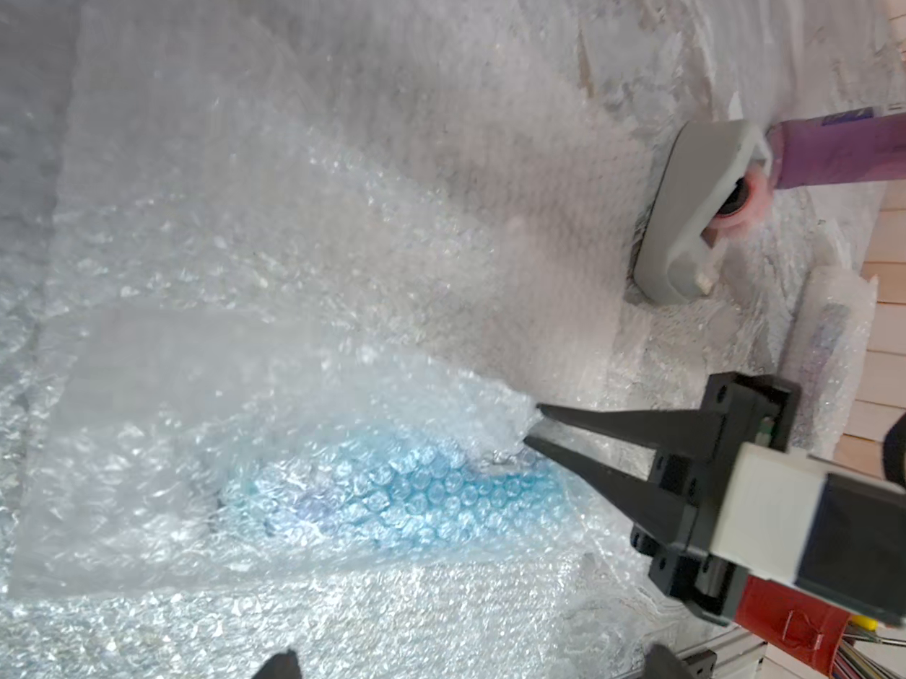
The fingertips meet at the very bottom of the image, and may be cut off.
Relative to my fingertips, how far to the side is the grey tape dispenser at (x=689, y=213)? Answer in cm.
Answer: right: 15.0cm
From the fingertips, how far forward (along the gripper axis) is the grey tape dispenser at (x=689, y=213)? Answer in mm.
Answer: 285mm
